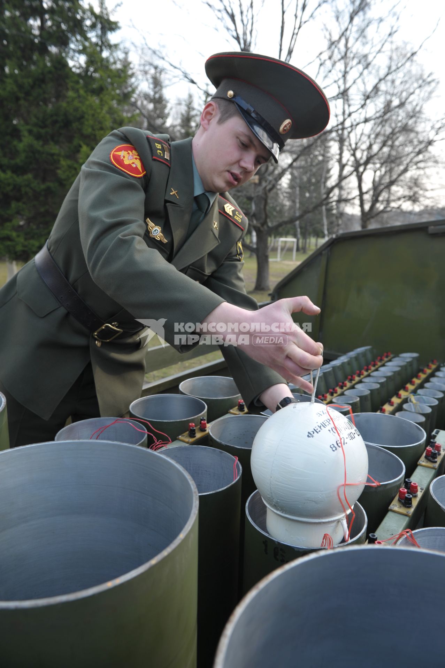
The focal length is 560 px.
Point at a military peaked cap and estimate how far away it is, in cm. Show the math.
Pixel: (269, 97)
Opposite edges: (209, 58), (323, 129)
Span in the image = √((323 - 209)² + (129 - 58)²) = 134 px
Real span ≈ 27.0 cm
Distance = focal length × real span / span in the image = 560 × 27.0 / 134 = 112.8 cm
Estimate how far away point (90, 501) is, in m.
0.739
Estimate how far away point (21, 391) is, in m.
1.273
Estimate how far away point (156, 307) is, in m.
0.892
